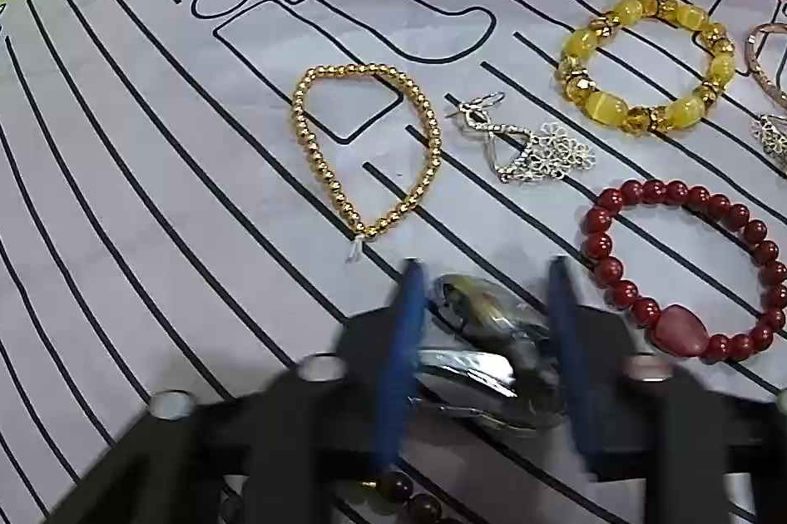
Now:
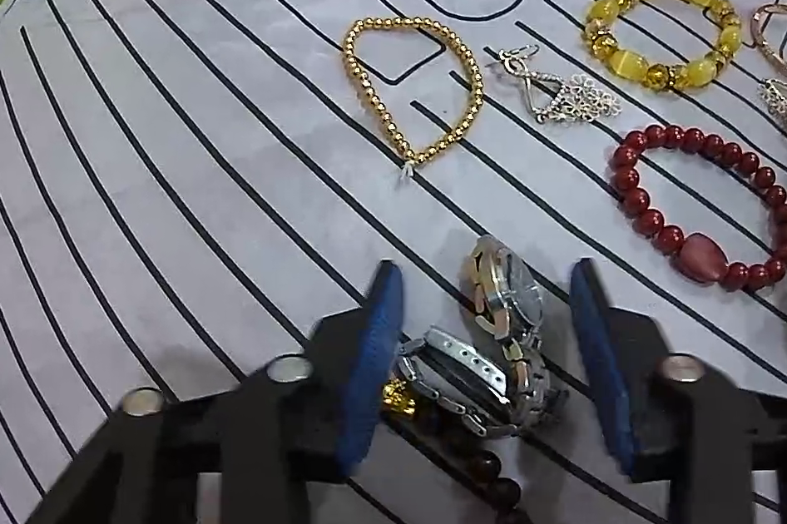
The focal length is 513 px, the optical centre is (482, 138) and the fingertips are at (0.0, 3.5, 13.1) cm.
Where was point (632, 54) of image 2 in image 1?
[610, 96]
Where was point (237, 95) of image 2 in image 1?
[185, 157]
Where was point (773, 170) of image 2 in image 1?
[764, 222]
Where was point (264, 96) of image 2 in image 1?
[211, 159]
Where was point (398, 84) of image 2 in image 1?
[350, 143]
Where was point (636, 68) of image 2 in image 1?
[614, 112]
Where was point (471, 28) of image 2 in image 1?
[432, 73]
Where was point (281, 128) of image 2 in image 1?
[229, 196]
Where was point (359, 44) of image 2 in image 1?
[310, 97]
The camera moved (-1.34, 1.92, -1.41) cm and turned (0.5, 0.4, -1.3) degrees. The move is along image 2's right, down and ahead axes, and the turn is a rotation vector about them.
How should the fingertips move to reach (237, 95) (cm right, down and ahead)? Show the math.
Match in image 1: (185, 157)
Lens distortion: too large to triangulate
Depth ≈ 15.3 cm
Right of the camera ≈ -8.0 cm
Down from the camera ≈ -1.4 cm
Offset = (right, down, depth) - fingertips = (-8.0, -1.4, 15.3) - (0.0, 3.5, 13.1) = (-8.0, -4.9, 2.2) cm
Between the fingers? no
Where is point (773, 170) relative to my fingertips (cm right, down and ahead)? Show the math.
Match in image 1: (764, 222)
Lens distortion: too large to triangulate
Depth ≈ 15.7 cm
Right of the camera ≈ 10.1 cm
Down from the camera ≈ 1.1 cm
Offset = (right, down, depth) - fingertips = (10.1, 1.1, 15.7) - (0.0, 3.5, 13.1) = (10.1, -2.4, 2.6) cm
Between the fingers? no
